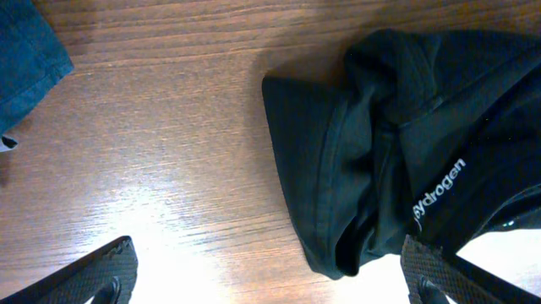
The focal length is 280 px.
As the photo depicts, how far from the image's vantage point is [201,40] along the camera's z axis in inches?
7.14

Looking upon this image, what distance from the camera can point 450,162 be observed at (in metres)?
0.167

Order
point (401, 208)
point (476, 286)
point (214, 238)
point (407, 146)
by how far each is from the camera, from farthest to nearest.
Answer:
1. point (214, 238)
2. point (401, 208)
3. point (407, 146)
4. point (476, 286)

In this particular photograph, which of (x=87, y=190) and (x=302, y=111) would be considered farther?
(x=87, y=190)

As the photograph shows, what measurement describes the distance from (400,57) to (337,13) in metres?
0.054

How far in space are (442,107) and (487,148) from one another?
37 millimetres

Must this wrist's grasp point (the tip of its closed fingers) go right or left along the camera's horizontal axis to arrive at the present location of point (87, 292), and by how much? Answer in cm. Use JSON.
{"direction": "left", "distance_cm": 4.7}

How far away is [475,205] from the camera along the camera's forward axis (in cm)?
15.5

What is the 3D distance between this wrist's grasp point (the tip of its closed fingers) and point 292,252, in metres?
0.181

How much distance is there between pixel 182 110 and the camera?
200 millimetres

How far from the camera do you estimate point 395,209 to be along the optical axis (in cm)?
18.6

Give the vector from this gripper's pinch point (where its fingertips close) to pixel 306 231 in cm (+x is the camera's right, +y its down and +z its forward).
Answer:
(2.5, 2.1, 9.5)

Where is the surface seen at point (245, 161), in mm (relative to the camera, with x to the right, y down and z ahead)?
(-21, 7, 221)

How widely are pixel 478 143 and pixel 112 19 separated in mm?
239

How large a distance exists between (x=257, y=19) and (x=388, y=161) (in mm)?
126

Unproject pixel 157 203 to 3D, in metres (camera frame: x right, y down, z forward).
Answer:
(-0.097, 0.043, 0.233)

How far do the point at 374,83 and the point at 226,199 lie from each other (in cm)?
14.7

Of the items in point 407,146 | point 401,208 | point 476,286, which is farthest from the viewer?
point 401,208

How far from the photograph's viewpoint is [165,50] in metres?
0.182

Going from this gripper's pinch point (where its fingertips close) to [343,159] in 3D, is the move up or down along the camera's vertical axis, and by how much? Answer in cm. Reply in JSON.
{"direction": "up", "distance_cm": 3.0}

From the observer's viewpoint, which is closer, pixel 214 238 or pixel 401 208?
pixel 401 208

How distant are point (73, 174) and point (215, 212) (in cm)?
11.6

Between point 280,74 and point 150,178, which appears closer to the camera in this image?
point 280,74

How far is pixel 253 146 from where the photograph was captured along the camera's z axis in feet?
0.706

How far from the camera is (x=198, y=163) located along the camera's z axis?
219mm

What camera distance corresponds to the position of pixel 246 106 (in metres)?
0.202

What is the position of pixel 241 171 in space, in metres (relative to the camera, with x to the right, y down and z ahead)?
(-0.024, 0.015, 0.224)
